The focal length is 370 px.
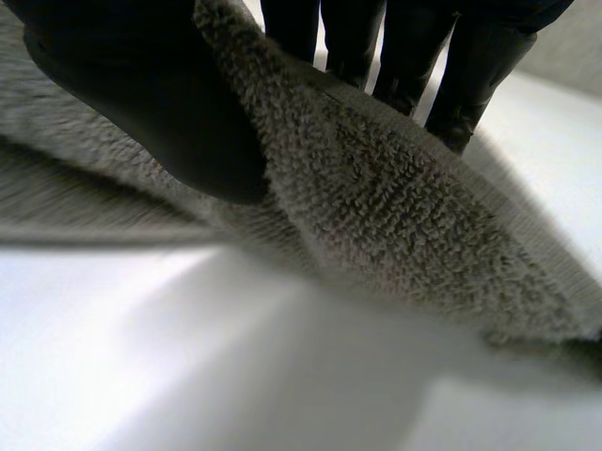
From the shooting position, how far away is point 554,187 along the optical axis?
251 millimetres

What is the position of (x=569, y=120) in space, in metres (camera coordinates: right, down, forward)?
(0.291, -0.109, 0.393)

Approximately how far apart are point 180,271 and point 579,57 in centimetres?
61.6

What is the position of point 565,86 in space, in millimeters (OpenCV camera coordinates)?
(383, -194, 524)

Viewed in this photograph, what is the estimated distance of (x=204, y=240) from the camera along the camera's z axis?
0.448 ft

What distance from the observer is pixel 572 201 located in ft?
0.78

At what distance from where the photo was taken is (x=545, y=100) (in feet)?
1.48

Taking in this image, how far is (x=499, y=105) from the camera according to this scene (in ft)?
1.28

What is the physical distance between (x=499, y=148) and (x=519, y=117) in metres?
0.11

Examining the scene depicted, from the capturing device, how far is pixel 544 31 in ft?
1.70

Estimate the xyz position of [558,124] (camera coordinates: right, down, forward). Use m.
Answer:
(0.266, -0.100, 0.375)

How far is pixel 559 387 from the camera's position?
12.4 centimetres

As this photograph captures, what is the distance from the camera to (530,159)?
282 mm

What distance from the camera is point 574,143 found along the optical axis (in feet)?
1.10
